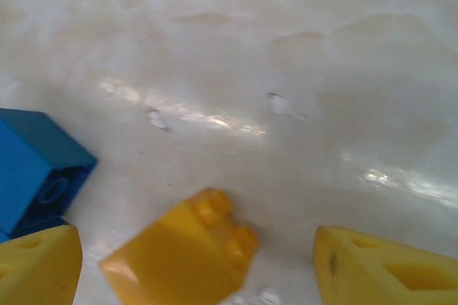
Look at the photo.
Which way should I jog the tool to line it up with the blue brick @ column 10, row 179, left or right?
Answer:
left
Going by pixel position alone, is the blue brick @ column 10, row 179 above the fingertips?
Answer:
yes
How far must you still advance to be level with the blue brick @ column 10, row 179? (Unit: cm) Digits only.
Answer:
3.6
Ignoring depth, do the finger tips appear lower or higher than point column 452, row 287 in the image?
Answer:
higher
